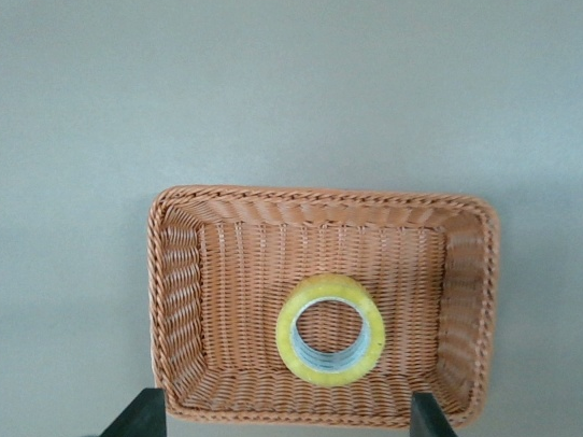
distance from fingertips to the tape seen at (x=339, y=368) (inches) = 11.1
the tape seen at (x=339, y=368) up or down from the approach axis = down
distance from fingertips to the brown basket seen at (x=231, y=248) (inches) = 12.6
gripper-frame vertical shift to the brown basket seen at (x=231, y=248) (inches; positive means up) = 1.8
